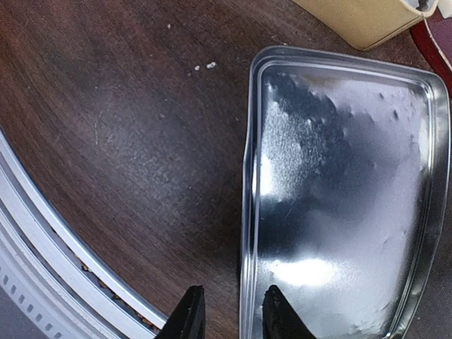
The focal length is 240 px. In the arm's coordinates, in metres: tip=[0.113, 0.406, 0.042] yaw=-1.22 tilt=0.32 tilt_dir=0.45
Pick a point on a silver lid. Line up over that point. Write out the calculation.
Silver lid: pixel (339, 197)
Going straight down, the gripper lands at: (235, 263)
Error right in the image ≈ 0.055 m
Error up in the image ≈ 0.035 m
Image right, in the arm's axes = (cos(yaw), sin(yaw)) = (cos(-1.22), sin(-1.22)) = (0.344, -0.939)
Image up, in the arm's axes = (-sin(yaw), cos(yaw)) = (0.939, 0.344)
Move = error right * image right + error up * image up = 0.055 * (0.344, -0.939) + 0.035 * (0.939, 0.344) = (0.052, -0.040) m
New position = tip + move = (0.113, 0.406) + (0.052, -0.040) = (0.165, 0.366) m
Length of the move = sqrt(0.052^2 + (-0.040)^2) = 0.066 m
Lined up already (within 0.02 m)? 0.066 >= 0.02, so no
